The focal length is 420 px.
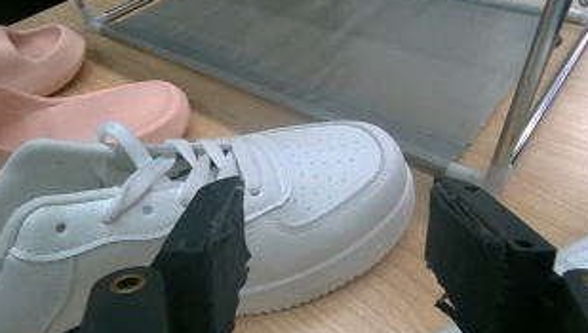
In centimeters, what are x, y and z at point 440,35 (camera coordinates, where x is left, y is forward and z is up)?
(-14.3, 40.4, 12.8)

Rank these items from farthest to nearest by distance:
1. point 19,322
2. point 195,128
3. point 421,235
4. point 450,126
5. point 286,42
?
point 286,42 → point 195,128 → point 450,126 → point 421,235 → point 19,322

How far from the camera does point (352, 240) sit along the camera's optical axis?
0.209 metres

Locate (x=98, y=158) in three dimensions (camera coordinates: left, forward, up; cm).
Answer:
(8.9, 19.0, 0.3)

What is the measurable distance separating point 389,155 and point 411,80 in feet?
0.523

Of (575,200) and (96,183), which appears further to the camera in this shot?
(575,200)

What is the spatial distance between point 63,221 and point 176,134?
17.9cm

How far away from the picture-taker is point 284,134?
23.8 cm

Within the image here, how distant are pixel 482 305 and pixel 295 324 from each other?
156mm

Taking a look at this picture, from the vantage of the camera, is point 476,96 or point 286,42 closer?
point 476,96

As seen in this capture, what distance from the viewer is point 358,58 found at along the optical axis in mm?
391

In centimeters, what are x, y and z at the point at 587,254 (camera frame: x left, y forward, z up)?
(-12.1, 16.6, -3.6)

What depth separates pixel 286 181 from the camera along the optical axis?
20.2cm

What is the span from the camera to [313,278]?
8.26 inches

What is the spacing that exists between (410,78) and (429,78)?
1.6 cm

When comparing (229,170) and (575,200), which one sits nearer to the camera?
(229,170)

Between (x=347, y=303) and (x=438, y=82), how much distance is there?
0.708 ft

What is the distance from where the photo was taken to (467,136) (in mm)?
302

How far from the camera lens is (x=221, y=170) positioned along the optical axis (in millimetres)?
197

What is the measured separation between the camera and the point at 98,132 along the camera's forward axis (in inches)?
7.43

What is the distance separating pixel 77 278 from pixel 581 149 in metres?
0.316

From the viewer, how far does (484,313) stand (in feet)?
0.247

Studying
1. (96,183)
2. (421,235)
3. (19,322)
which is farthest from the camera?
(421,235)
